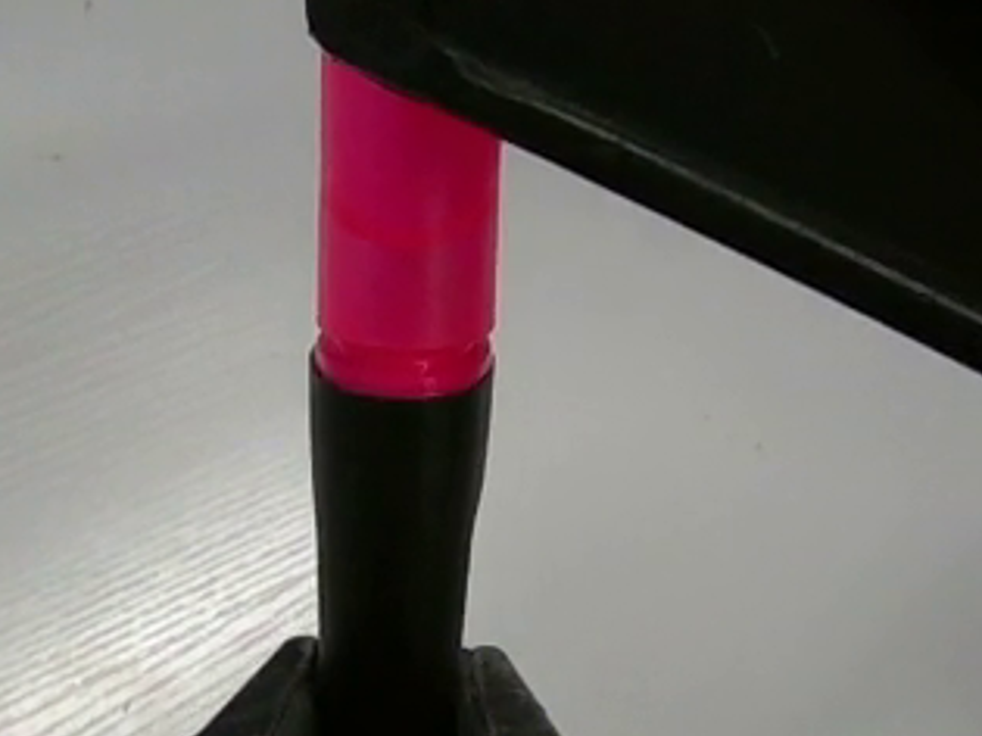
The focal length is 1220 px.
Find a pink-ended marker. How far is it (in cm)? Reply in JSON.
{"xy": [409, 173], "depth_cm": 10.0}
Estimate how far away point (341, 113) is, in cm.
10.0
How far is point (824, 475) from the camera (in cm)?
46.0
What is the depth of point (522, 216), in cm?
47.1
